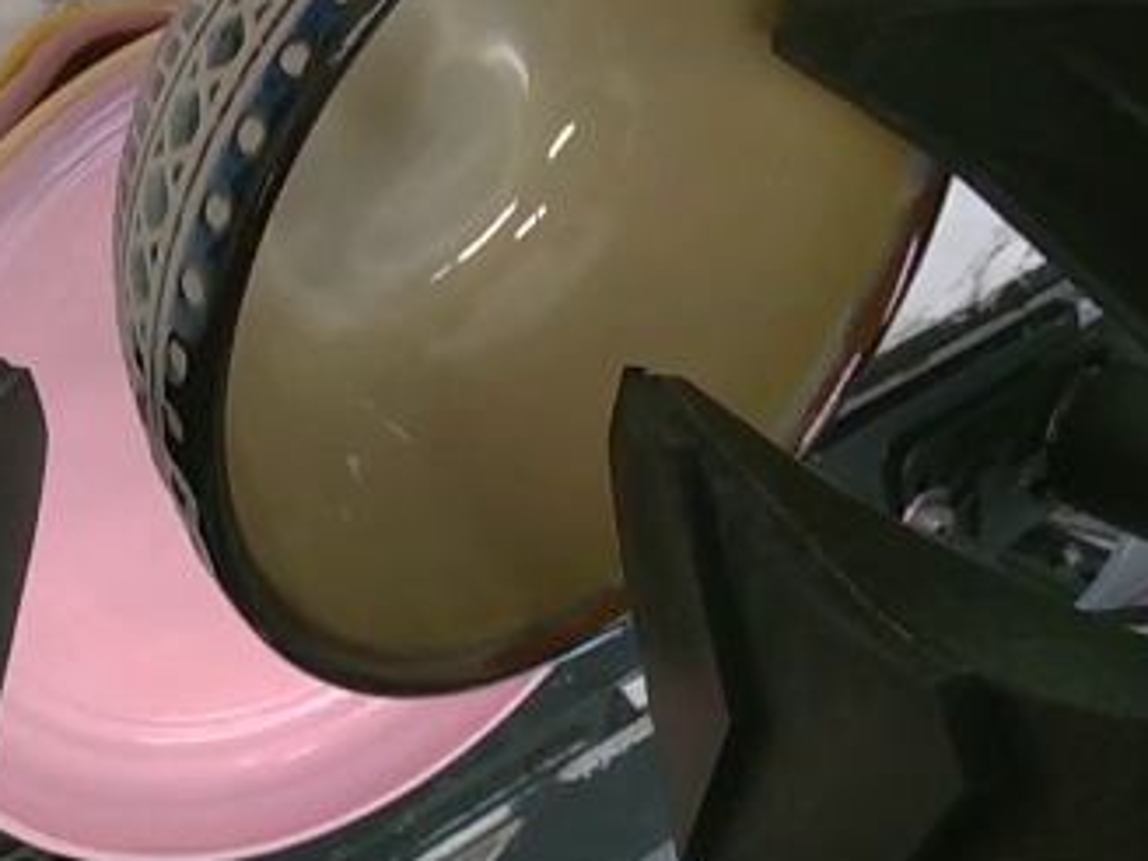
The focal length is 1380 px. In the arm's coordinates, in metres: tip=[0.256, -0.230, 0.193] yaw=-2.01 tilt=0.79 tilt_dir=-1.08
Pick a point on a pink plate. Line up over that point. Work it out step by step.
Pink plate: pixel (159, 740)
Going straight down, the gripper lands at: (229, 339)
Error right in the image ≈ 0.027 m, after correcting for the viewing angle (in raw pixels, the point is left of the landing spot)
Error up in the image ≈ -0.135 m
Image right, in the arm's axes = (cos(yaw), sin(yaw)) = (cos(-2.01), sin(-2.01)) = (-0.425, -0.905)
Image up, in the arm's axes = (-sin(yaw), cos(yaw)) = (0.905, -0.425)
Move = error right × image right + error up × image up = 0.027 × (-0.425, -0.905) + (-0.135) × (0.905, -0.425) = (-0.134, 0.033) m
New position = tip + move = (0.256, -0.230) + (-0.134, 0.033) = (0.122, -0.197) m
Distance to move = √((-0.134)² + 0.033²) = 0.138 m
Already lined up (within 0.02 m)? 0.138 ≥ 0.02, so no
